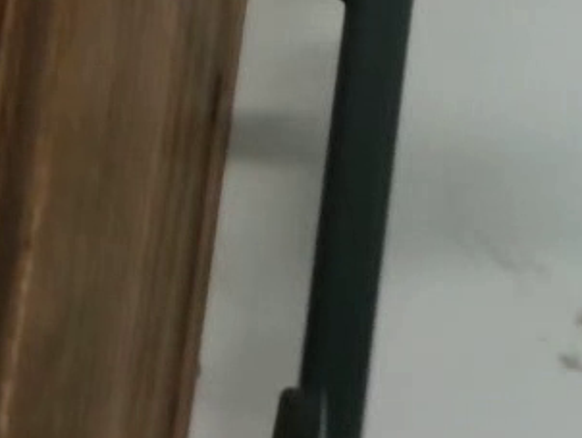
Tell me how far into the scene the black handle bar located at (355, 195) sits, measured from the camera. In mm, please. 253 millimeters
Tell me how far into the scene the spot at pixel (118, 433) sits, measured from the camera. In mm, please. 277 millimeters
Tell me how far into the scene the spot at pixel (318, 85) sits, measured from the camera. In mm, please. 342 millimeters
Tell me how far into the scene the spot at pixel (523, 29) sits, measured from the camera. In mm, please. 330 millimeters
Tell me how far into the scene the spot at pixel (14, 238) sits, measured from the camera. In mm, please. 208 millimeters
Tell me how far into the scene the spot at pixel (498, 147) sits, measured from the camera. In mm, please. 327 millimeters
